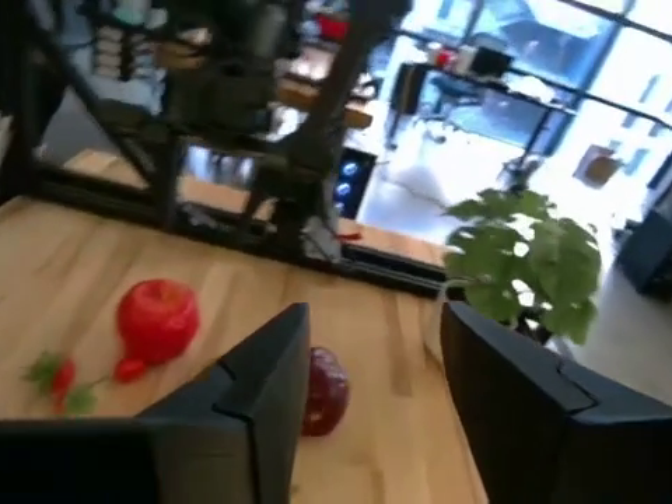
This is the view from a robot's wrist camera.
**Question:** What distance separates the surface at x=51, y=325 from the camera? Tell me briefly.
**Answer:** 446 mm from the camera.

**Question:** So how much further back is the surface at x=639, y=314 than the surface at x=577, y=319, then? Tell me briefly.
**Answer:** The gap is 2389 mm.

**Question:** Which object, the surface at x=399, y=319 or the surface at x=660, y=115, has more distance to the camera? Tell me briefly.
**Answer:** The surface at x=660, y=115 is further away.

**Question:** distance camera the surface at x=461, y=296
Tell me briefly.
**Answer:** Its depth is about 545 mm.

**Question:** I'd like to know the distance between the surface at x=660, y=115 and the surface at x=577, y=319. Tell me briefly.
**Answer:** ~4582 mm

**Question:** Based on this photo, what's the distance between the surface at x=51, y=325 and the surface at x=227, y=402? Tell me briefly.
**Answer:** Just about 469 mm.

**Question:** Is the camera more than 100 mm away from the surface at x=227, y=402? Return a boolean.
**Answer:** false

